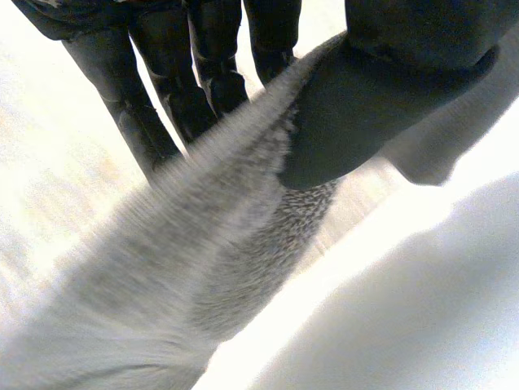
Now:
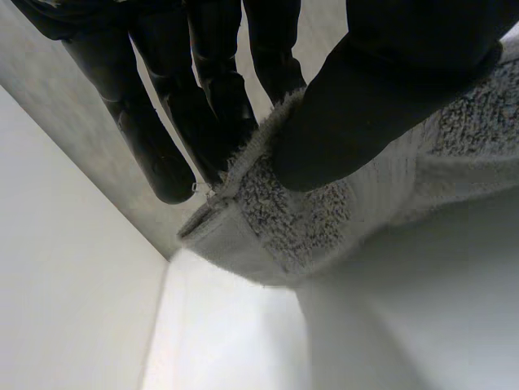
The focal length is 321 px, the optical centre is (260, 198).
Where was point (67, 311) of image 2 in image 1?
out of view
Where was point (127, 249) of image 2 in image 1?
out of view
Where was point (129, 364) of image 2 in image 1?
out of view
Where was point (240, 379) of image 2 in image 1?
out of view
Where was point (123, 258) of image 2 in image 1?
out of view
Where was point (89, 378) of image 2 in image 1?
out of view
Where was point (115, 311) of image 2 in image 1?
out of view
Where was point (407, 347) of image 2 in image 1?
out of view
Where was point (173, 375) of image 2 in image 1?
out of view
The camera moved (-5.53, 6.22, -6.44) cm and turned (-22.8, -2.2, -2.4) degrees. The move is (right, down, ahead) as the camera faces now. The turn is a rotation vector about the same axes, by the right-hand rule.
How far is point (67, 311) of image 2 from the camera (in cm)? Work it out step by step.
In image 1: out of view, so can't triangulate
Depth ≈ 40.3 cm
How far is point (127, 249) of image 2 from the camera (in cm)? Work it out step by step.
In image 1: out of view, so can't triangulate
Depth ≈ 62.3 cm
